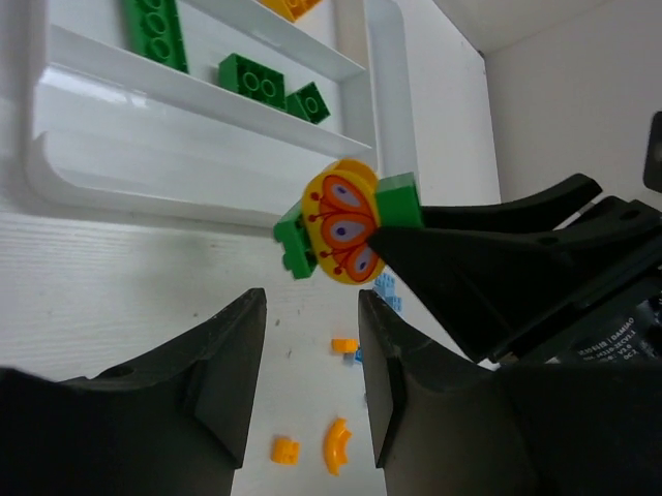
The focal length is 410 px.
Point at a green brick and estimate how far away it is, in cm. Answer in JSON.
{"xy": [398, 206], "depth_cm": 19.8}
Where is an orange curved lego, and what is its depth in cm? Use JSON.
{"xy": [336, 438], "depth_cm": 33.5}
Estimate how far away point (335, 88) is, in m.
0.399
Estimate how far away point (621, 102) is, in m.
0.679
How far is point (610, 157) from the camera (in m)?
0.683
